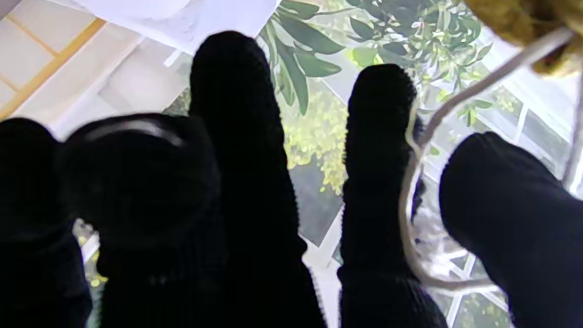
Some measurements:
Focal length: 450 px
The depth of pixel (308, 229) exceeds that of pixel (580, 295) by 47.7 centimetres.
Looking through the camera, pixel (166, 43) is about 48.3 centimetres away.
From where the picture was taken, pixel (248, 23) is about 52.7 centimetres away.
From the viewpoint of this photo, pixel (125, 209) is 7.2 centimetres away.
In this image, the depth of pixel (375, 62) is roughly 62.5 centimetres.
